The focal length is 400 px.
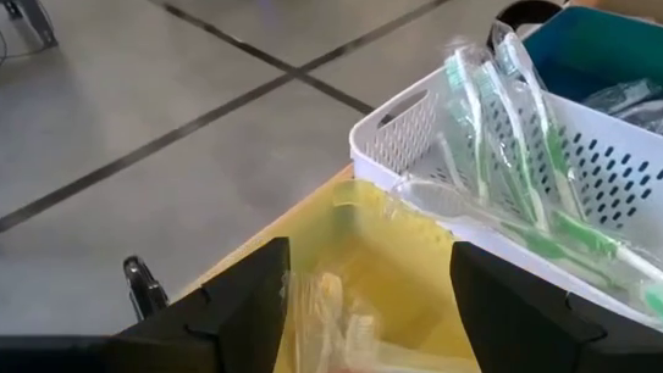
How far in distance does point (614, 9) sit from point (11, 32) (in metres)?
3.19

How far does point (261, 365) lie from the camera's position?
0.08m

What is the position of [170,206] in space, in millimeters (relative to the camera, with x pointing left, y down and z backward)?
(607, 77, -1494)

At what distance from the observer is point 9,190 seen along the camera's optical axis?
1.55 metres

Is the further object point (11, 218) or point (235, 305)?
point (11, 218)

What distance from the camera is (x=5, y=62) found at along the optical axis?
7.497ft

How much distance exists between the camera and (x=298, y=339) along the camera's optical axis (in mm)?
236

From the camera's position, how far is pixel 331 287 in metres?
0.25

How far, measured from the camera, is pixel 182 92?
207.5 centimetres

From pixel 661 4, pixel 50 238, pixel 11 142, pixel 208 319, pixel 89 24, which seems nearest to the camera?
pixel 208 319

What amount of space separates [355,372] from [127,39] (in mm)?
2817

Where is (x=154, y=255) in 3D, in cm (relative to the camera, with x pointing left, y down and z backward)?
(59.7, 23.3, -133.3)

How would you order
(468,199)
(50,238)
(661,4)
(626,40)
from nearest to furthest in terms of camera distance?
(468,199), (626,40), (661,4), (50,238)

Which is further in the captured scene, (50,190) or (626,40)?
(50,190)

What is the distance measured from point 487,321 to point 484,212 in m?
0.12

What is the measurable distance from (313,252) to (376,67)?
2156 millimetres

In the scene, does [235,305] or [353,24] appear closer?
[235,305]

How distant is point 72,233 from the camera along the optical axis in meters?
1.40

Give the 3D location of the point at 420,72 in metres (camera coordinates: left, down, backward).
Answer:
(-0.504, -0.643, -2.237)

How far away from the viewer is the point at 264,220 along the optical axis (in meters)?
1.45

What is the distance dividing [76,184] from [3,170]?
0.35 metres

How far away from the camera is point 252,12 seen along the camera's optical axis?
280.8 cm

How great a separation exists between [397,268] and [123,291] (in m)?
1.21
